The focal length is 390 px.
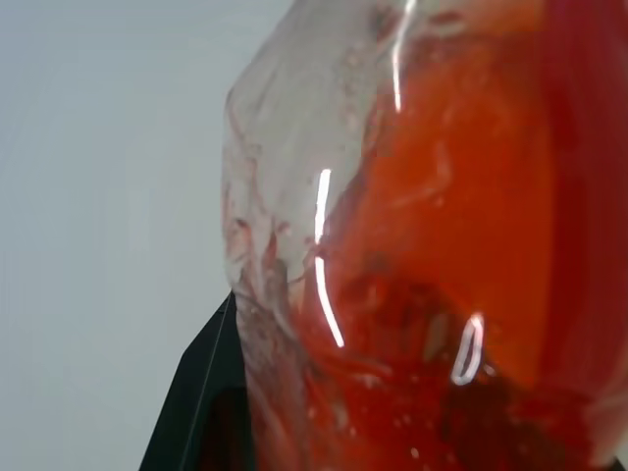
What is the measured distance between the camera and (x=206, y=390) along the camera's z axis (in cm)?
6.6

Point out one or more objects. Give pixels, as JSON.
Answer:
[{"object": "drink", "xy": [460, 255]}]
